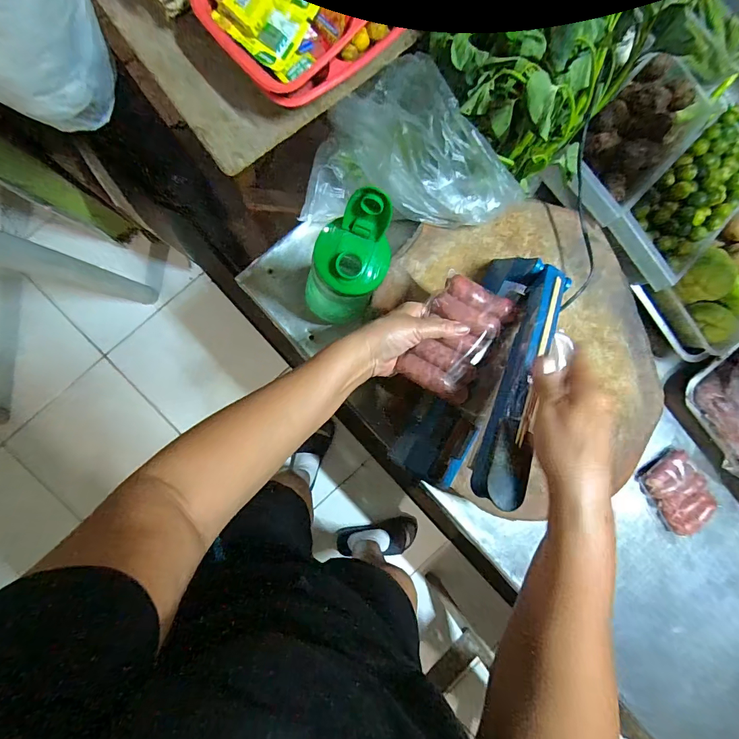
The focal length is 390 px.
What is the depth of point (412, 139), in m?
0.429
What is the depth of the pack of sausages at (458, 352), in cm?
42.9
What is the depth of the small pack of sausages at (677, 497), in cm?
66.8
